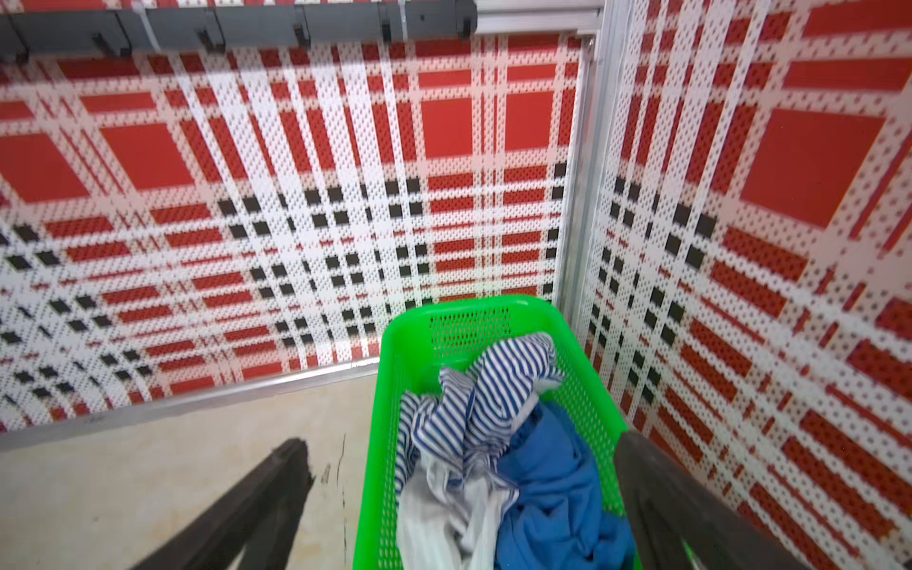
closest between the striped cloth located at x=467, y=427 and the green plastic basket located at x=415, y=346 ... the striped cloth
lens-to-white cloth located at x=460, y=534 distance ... 284 millimetres
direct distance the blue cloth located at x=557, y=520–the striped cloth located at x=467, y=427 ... 116 millimetres
